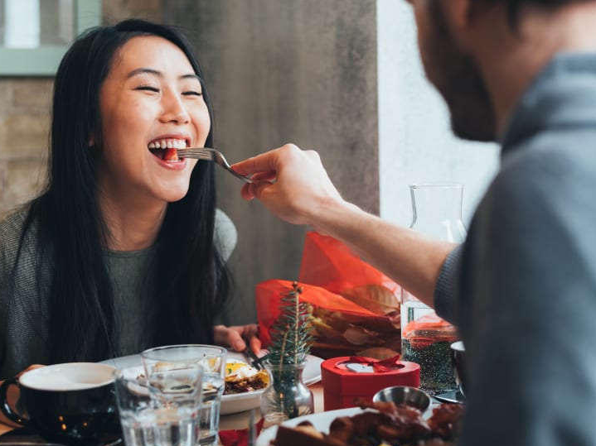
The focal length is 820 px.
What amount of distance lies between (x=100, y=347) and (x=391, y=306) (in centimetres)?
58

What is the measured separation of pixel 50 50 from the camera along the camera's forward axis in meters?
2.67

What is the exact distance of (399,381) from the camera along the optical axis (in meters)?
1.15

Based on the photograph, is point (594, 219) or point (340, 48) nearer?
point (594, 219)

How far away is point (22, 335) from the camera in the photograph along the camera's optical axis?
5.04 feet

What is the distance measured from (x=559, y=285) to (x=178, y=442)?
1.82 ft

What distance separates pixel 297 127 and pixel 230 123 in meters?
0.40

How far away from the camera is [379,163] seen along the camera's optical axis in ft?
6.55

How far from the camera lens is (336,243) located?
162cm

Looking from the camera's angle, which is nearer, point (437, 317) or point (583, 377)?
point (583, 377)

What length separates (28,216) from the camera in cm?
165

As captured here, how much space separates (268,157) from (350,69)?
72cm

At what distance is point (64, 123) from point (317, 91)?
732 millimetres

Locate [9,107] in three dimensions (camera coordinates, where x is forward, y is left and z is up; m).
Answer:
(2.64, 0.94, 0.38)

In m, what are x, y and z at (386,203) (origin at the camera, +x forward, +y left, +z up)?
(2.00, -0.22, 0.05)

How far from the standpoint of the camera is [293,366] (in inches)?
44.3

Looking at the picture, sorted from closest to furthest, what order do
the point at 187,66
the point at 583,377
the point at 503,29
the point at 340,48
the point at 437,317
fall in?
1. the point at 583,377
2. the point at 503,29
3. the point at 437,317
4. the point at 187,66
5. the point at 340,48

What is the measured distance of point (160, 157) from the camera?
1726 mm

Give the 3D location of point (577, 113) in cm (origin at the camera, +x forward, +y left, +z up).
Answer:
(58, -20, 8)

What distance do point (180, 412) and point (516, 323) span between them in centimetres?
50

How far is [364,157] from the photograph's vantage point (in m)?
2.04

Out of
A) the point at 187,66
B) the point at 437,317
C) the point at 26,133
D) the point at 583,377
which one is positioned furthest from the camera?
the point at 26,133
